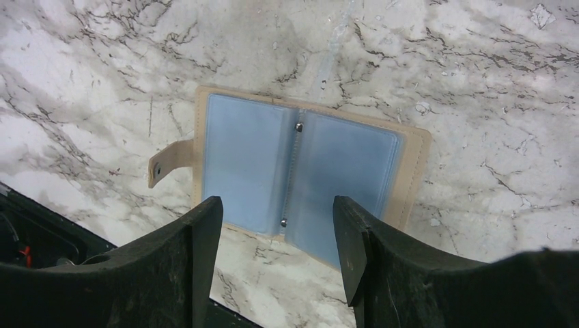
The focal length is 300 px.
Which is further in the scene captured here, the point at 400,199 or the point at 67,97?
the point at 67,97

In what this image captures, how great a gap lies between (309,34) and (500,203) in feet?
0.504

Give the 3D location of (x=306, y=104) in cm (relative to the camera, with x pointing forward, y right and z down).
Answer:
(19.2, 0.9, -4.0)

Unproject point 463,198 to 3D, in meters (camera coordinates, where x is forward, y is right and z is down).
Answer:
(0.180, 0.106, 0.020)

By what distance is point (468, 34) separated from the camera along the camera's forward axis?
15.8 cm

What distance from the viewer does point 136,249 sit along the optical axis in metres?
0.081

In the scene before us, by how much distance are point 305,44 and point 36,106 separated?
0.257 meters

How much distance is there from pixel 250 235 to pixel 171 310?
15.1 cm

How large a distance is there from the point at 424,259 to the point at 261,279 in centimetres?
19.5

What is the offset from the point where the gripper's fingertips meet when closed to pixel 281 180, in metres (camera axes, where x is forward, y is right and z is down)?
(0.054, 0.000, -0.009)

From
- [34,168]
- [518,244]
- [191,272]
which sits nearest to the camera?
[191,272]

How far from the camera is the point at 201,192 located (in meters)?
0.226

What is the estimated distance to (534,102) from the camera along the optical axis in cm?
15.7

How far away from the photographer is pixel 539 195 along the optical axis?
167 millimetres

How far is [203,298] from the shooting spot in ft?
0.383

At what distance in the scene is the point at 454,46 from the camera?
0.162m

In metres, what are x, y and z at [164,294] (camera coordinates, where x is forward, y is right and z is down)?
(0.079, -0.034, 0.035)

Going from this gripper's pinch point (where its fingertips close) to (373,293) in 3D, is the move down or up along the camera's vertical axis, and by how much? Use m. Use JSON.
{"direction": "down", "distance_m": 0.018}

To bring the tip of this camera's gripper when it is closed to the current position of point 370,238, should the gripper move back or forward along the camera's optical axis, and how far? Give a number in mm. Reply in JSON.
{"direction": "back", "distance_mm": 59}

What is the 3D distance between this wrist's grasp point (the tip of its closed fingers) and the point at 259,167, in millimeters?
58

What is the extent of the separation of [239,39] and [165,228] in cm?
14.3

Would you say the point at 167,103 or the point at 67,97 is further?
the point at 67,97

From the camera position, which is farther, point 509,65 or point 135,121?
point 135,121

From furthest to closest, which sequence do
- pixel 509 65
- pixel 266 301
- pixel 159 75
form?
1. pixel 266 301
2. pixel 159 75
3. pixel 509 65

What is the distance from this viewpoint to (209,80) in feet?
0.689

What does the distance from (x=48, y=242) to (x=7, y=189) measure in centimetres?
7.5

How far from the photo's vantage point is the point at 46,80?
0.256 m
